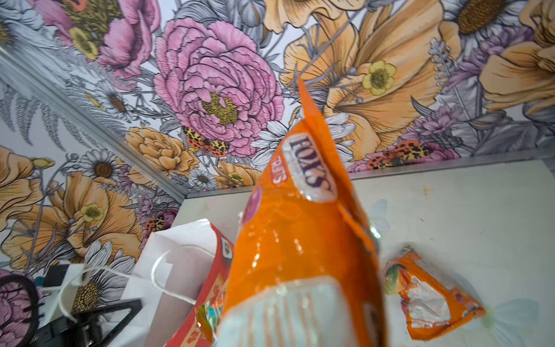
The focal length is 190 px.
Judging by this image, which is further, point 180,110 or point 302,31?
point 180,110

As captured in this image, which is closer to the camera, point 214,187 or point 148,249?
point 148,249

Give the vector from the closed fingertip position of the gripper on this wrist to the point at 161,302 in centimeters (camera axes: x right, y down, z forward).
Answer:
(-19.9, 15.1, 25.6)

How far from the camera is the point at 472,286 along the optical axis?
1.121 ft

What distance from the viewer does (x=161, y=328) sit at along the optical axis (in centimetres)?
34.4

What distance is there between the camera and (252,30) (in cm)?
36.9

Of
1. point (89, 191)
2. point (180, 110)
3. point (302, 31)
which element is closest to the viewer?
point (302, 31)

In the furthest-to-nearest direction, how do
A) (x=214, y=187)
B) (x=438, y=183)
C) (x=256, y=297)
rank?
(x=214, y=187) > (x=438, y=183) > (x=256, y=297)

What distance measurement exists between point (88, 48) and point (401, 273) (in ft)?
2.698

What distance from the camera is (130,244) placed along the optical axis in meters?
0.746

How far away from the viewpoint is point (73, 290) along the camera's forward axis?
31.1 centimetres

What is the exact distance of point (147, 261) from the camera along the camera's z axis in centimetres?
36.0

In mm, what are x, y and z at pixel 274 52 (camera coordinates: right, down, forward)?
(4, -247, 390)

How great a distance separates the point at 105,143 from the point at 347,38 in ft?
2.718

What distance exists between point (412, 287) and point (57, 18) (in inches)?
34.85

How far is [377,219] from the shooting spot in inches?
18.68

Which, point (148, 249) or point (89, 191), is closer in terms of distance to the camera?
point (148, 249)

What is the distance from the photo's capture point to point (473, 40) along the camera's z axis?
314 mm

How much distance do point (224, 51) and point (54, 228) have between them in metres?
0.688

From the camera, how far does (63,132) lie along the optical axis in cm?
61.4

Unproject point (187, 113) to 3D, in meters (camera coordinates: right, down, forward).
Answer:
(-0.244, -0.190, 0.561)

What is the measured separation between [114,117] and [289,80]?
59.7 centimetres

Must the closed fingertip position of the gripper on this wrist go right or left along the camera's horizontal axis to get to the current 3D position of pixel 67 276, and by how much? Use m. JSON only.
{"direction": "left", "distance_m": 0.320}

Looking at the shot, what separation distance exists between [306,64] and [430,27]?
0.202m

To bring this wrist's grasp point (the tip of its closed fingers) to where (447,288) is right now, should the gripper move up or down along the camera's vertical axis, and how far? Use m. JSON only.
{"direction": "down", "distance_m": 0.108}

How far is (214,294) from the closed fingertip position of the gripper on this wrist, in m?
0.244

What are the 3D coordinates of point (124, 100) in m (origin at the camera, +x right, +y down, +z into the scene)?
(-0.437, -0.231, 0.574)
